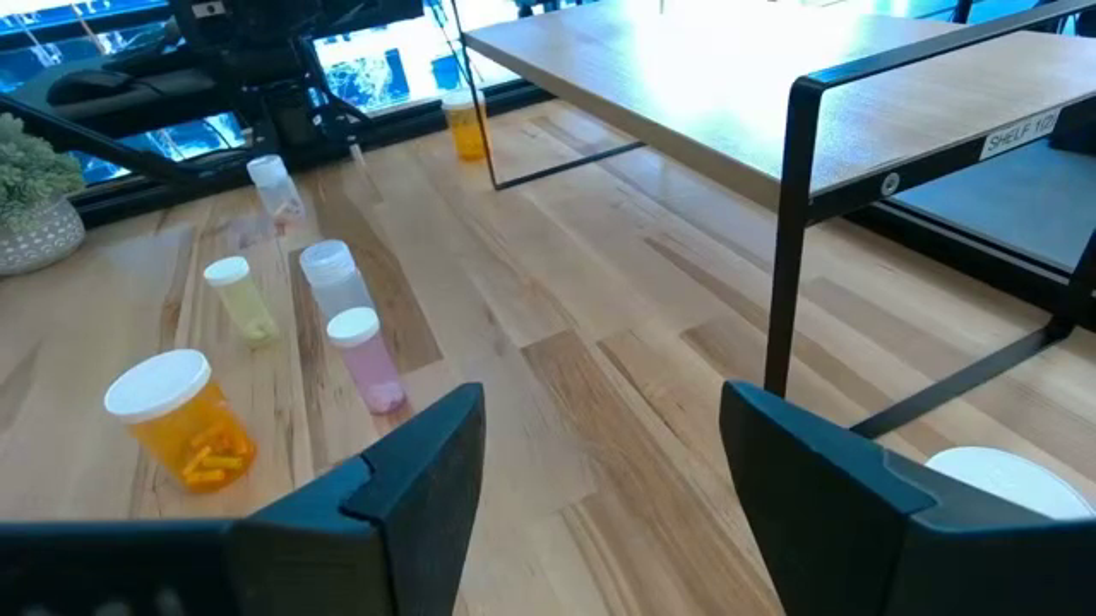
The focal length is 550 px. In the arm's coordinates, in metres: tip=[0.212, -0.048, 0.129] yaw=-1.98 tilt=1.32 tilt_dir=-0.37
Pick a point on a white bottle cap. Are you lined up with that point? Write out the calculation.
White bottle cap: at (154, 387)
Spot straight below the gripper: below the picture
Gap right in the picture ≈ -0.218 m
Gap up in the picture ≈ 0.115 m
Picture right, in the arm's axes = (cos(yaw), sin(yaw)) = (cos(-1.98), sin(-1.98)) = (-0.398, -0.917)
Picture up, in the arm's axes = (-sin(yaw), cos(yaw)) = (0.917, -0.398)
Move = gap right × picture right + gap up × picture up = -0.218 × (-0.398, -0.917) + 0.115 × (0.917, -0.398) = (0.192, 0.154) m
Target = tip + move = (0.212, -0.048) + (0.192, 0.154) = (0.404, 0.106) m
Length of the move = √(0.192² + 0.154²) = 0.246 m
Lined up (within 0.02 m)? 0.246 ≥ 0.02, so no
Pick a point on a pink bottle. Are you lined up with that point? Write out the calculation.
Pink bottle: at (355, 336)
Spot straight below the gripper: below the picture
Gap right in the picture ≈ -0.130 m
Gap up in the picture ≈ 0.149 m
Picture right, in the arm's axes = (cos(yaw), sin(yaw)) = (cos(-1.98), sin(-1.98)) = (-0.398, -0.917)
Picture up, in the arm's axes = (-sin(yaw), cos(yaw)) = (0.917, -0.398)
Move = gap right × picture right + gap up × picture up = -0.130 × (-0.398, -0.917) + 0.149 × (0.917, -0.398) = (0.188, 0.060) m
Target = tip + move = (0.212, -0.048) + (0.188, 0.060) = (0.400, 0.012) m
Length of the move = √(0.188² + 0.060²) = 0.197 m
Lined up (within 0.02 m)? 0.197 ≥ 0.02, so no
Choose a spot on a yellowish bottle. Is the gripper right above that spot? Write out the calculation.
Yellowish bottle: at (230, 271)
Spot straight below the gripper: below the picture
Gap right in the picture ≈ -0.241 m
Gap up in the picture ≈ 0.232 m
Picture right, in the arm's axes = (cos(yaw), sin(yaw)) = (cos(-1.98), sin(-1.98)) = (-0.398, -0.917)
Picture up, in the arm's axes = (-sin(yaw), cos(yaw)) = (0.917, -0.398)
Move = gap right × picture right + gap up × picture up = -0.241 × (-0.398, -0.917) + 0.232 × (0.917, -0.398) = (0.309, 0.129) m
Target = tip + move = (0.212, -0.048) + (0.309, 0.129) = (0.521, 0.081) m
Length of the move = √(0.309² + 0.129²) = 0.335 m
Lined up (within 0.02 m)? 0.335 ≥ 0.02, so no
